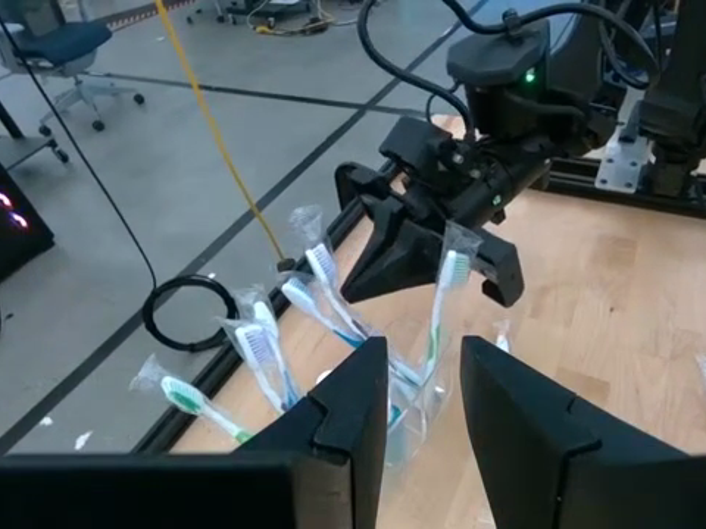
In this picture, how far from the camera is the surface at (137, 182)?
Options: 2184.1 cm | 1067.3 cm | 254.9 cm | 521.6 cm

254.9 cm

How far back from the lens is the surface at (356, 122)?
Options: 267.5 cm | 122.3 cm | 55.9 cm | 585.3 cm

267.5 cm

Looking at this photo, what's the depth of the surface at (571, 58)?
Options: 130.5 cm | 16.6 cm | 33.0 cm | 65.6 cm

33.0 cm

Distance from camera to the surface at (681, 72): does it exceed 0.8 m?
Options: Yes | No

No

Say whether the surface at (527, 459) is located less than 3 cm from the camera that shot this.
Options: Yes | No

No

